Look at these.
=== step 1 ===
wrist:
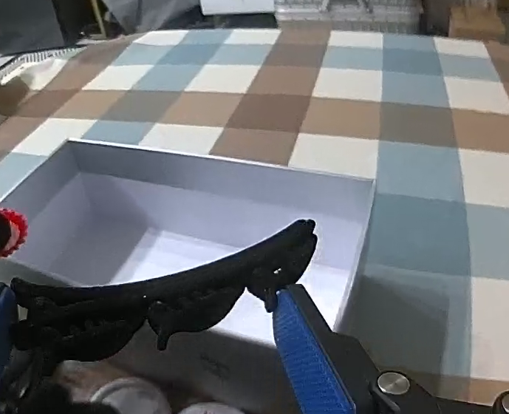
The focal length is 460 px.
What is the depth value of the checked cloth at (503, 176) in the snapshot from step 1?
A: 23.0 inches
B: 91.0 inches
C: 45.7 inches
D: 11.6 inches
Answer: D
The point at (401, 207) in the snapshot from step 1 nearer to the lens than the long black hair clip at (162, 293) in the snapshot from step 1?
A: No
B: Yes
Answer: A
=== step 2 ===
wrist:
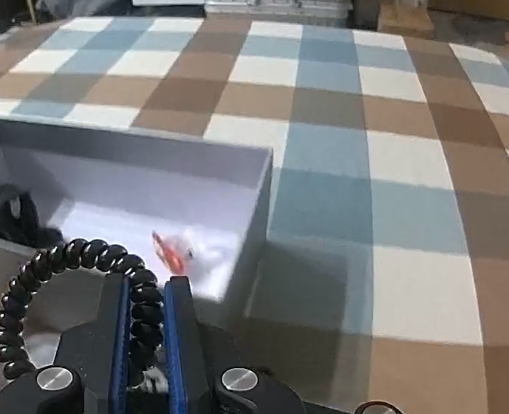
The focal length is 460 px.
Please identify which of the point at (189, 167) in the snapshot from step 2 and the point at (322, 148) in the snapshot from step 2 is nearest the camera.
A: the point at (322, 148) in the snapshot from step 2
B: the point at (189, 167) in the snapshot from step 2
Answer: B
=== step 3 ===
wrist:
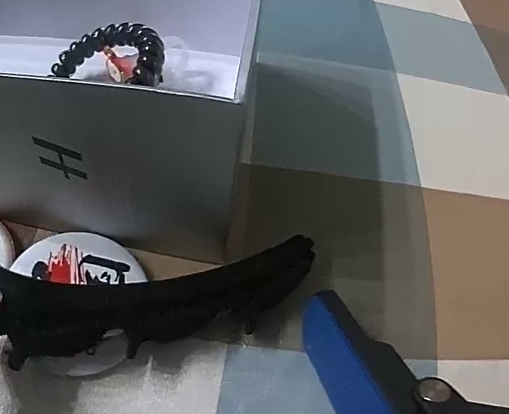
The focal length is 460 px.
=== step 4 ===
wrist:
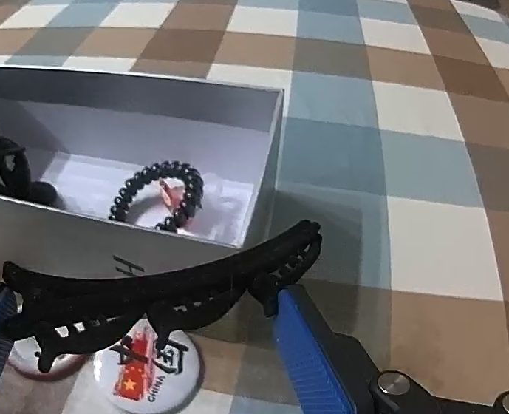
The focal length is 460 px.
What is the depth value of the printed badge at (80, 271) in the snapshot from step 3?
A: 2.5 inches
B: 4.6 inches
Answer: B
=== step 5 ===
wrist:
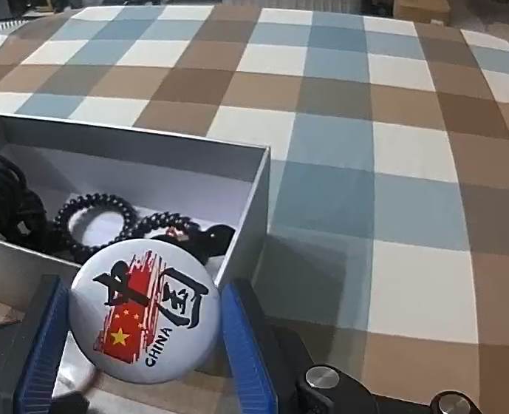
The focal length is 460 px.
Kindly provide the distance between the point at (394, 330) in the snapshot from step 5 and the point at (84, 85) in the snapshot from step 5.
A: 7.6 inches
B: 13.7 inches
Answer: B
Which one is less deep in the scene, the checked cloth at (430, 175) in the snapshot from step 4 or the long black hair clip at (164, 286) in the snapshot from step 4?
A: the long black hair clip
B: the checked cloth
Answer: A
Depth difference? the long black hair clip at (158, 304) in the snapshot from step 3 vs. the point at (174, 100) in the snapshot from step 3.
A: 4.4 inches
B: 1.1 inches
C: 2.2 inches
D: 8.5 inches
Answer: B
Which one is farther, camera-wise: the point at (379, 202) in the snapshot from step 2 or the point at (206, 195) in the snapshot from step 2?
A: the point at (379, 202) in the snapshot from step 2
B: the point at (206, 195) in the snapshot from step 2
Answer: A
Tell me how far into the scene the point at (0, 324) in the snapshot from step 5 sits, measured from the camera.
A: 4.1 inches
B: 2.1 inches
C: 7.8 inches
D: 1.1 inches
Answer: C
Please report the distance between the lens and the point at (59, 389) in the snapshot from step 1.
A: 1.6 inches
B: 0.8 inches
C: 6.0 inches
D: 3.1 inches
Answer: C
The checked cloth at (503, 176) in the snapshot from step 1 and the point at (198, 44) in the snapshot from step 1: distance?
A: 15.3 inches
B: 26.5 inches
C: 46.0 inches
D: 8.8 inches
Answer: A
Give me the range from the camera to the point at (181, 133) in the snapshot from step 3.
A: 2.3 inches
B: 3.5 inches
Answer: B
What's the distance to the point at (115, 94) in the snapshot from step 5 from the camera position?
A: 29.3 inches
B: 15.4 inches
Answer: B
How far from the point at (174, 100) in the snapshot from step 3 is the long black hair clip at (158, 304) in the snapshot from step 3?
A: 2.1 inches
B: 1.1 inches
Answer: A
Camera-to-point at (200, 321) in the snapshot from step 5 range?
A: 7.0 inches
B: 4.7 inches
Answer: B
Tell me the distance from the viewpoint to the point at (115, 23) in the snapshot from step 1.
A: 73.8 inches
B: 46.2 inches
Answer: A
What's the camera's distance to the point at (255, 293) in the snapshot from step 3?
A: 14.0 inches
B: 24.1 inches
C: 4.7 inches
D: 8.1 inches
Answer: C
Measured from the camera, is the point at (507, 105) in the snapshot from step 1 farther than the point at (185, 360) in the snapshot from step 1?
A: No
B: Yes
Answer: B
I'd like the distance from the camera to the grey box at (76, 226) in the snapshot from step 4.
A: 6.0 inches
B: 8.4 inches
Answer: A
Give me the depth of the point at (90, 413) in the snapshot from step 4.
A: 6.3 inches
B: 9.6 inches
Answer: A
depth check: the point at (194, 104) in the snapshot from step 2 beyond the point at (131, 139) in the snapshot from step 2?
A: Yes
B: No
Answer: A
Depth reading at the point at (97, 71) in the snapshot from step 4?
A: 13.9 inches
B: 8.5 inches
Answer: B
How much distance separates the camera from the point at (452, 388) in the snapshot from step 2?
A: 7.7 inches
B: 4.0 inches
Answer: A
